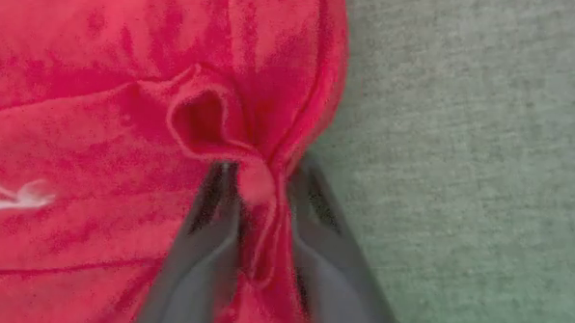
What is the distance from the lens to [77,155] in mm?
98

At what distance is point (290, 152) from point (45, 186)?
5.4 cm

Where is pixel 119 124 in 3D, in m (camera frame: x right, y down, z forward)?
(-0.034, -0.007, 0.095)

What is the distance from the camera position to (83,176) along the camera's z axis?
0.327ft

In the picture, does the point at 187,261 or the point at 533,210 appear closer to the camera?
the point at 187,261

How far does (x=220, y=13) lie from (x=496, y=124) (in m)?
0.058

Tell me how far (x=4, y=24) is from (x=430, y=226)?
0.325 feet

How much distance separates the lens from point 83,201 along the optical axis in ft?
0.331

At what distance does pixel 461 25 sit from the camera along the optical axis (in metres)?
0.096

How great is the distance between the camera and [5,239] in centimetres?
10.2

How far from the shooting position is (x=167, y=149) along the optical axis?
9.6 cm

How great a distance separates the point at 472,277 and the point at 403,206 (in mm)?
18

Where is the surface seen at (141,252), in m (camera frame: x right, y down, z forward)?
(-0.030, 0.018, 0.099)

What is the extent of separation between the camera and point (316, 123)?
9.2 cm

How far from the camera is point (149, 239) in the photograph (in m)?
0.099

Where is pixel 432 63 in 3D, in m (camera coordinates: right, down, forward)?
(0.029, -0.020, 0.096)

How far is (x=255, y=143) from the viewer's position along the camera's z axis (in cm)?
9.5

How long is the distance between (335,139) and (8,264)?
75 mm

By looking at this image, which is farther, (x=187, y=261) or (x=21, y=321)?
(x=21, y=321)

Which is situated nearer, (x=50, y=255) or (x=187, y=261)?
(x=187, y=261)
